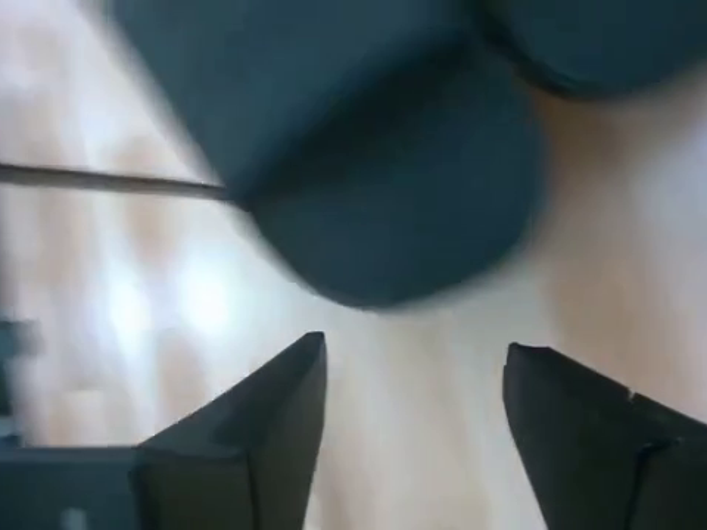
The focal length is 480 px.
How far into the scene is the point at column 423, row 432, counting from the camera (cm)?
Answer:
20.7 cm.
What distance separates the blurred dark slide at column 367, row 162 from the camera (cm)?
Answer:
The camera is 14.0 cm from the blurred dark slide at column 367, row 162.
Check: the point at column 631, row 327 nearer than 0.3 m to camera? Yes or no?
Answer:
Yes.
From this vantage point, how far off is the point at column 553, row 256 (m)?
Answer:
Roughly 0.179 m from the viewpoint.
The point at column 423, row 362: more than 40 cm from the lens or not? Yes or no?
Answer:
No.
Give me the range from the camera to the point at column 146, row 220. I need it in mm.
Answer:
298 mm, roughly.
